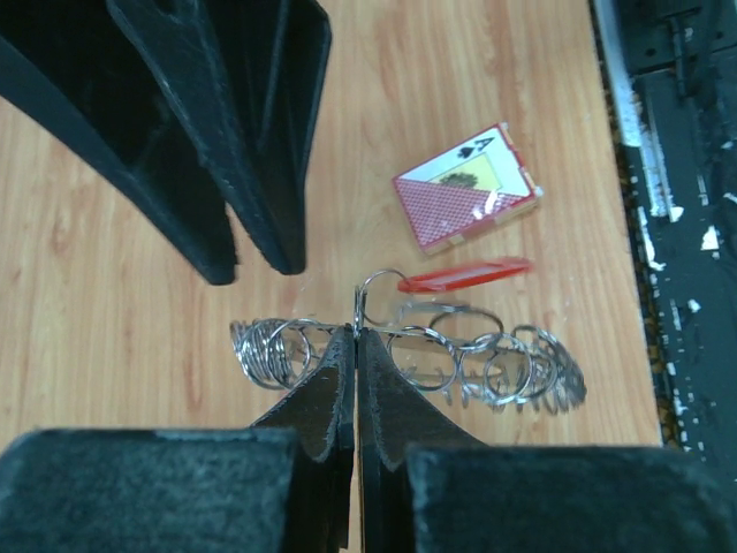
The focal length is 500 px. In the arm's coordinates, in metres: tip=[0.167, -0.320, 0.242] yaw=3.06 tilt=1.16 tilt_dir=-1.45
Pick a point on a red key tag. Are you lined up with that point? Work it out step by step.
Red key tag: at (460, 277)
Going straight down, the gripper lands at: (489, 374)
Gap right in the image ≈ -0.018 m
Gap up in the image ≈ 0.072 m
Image right, in the arm's axes = (cos(yaw), sin(yaw)) = (cos(3.06), sin(3.06)) = (-0.997, 0.082)
Image up, in the arm's axes = (-sin(yaw), cos(yaw)) = (-0.082, -0.997)
Move = gap right × image right + gap up × image up = -0.018 × (-0.997, 0.082) + 0.072 × (-0.082, -0.997) = (0.012, -0.073) m
Goal = tip + move = (0.167, -0.320) + (0.012, -0.073) = (0.179, -0.393) m
Distance to move = √(0.012² + (-0.073)²) = 0.074 m
Lined up (within 0.02 m)? 0.074 ≥ 0.02, so no
